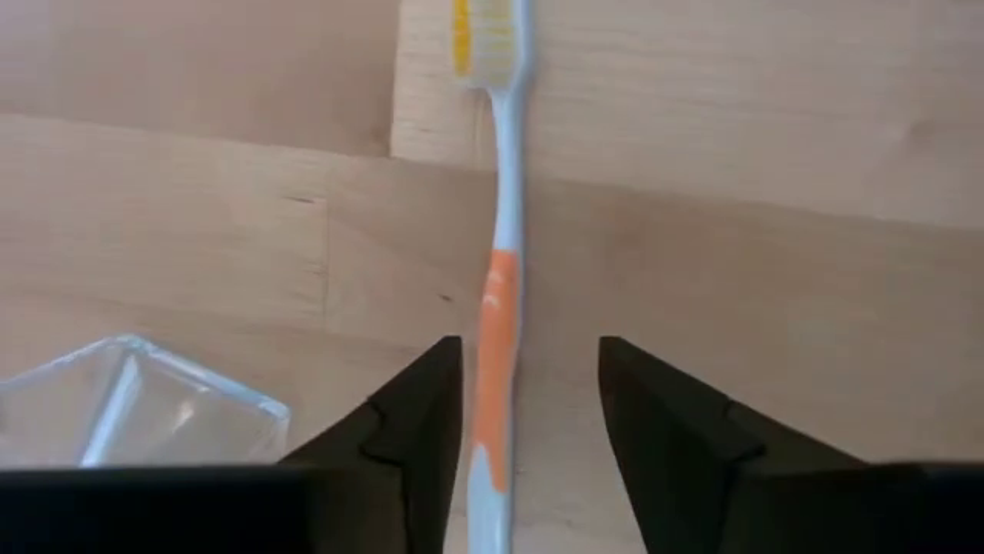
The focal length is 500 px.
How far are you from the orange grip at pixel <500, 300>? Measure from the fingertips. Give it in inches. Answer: 0.7 inches
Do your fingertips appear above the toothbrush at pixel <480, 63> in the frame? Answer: no
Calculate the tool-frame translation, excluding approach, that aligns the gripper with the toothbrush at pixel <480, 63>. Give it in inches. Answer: 0.5 inches to the left and 2.4 inches up
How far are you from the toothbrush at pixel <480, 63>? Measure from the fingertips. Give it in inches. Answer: 2.6 inches
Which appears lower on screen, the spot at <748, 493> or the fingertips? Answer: the spot at <748, 493>
